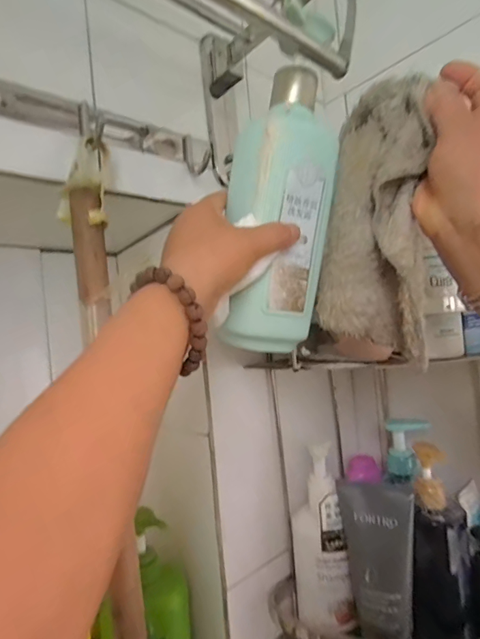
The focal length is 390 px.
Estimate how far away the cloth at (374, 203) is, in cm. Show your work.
Endpoints: (400, 78), (391, 355)
Real size ≈ 21.4 cm
Size in the image = √((400 − 391)² + (355 − 78)²) = 277 px
Distance = focal length × real size / size in the image = 390 × 21.4 / 277 = 30.1 cm
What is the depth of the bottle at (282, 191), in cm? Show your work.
Endpoints: (298, 64), (256, 352)
Real size ≈ 23.9 cm
Size in the image = √((298 − 256)² + (352 − 64)²) = 291 px
Distance = focal length × real size / size in the image = 390 × 23.9 / 291 = 32.0 cm
